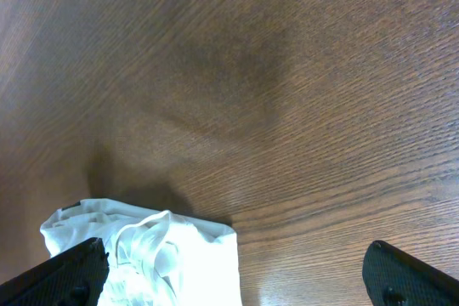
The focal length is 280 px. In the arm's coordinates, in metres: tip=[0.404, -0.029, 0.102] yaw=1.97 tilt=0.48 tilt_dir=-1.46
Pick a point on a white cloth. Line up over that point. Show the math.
White cloth: at (172, 258)
Where the gripper would land: (308, 160)
Error right in the image ≈ -0.087 m
Error up in the image ≈ -0.080 m
Image right, in the arm's axes = (cos(yaw), sin(yaw)) = (cos(1.97), sin(1.97)) = (-0.389, 0.921)
Image up, in the arm's axes = (-sin(yaw), cos(yaw)) = (-0.921, -0.389)
Move = error right · image right + error up · image up = -0.087 · (-0.389, 0.921) + (-0.080) · (-0.921, -0.389) = (0.108, -0.049) m
Goal = tip + move = (0.404, -0.029) + (0.108, -0.049) = (0.512, -0.078) m
Distance to move = √(0.108² + (-0.049)²) = 0.119 m
Lined up before moving (within 0.02 m)? 0.119 ≥ 0.02, so no
